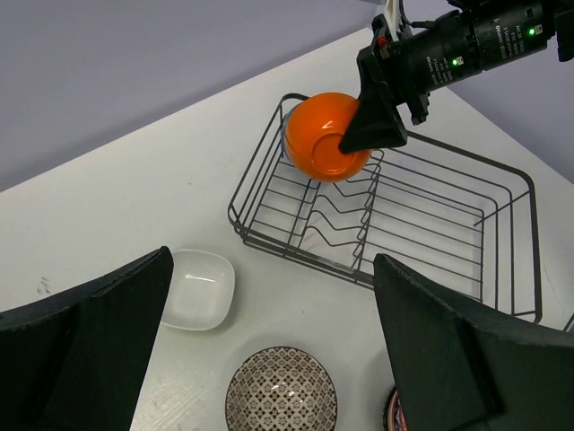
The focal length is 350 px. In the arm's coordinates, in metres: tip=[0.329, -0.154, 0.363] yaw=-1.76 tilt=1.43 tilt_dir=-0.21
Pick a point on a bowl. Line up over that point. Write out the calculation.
Bowl: at (202, 286)
Where the gripper would land: (247, 365)
Offset right in the image ≈ -0.069 m
Offset up in the image ≈ 0.110 m
Image right, in the arm's axes = (cos(yaw), sin(yaw)) = (cos(-1.76), sin(-1.76)) = (-0.188, -0.982)
Image up, in the arm's axes = (-sin(yaw), cos(yaw)) = (0.982, -0.188)
Move = offset right * image right + offset up * image up = -0.069 * (-0.188, -0.982) + 0.110 * (0.982, -0.188) = (0.121, 0.047) m
New position = tip + move = (0.329, -0.154) + (0.121, 0.047) = (0.450, -0.107) m
Length of the move = sqrt(0.121^2 + 0.047^2) = 0.130 m
Lined up before the move (within 0.02 m)? 0.130 >= 0.02, so no
